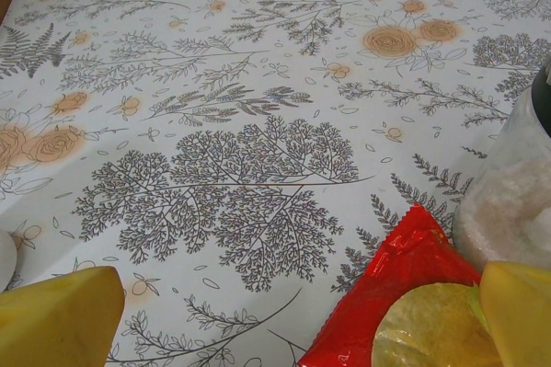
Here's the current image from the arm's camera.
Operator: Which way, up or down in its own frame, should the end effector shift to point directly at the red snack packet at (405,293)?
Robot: Down
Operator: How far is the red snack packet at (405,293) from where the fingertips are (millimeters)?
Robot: Around 63 millimetres
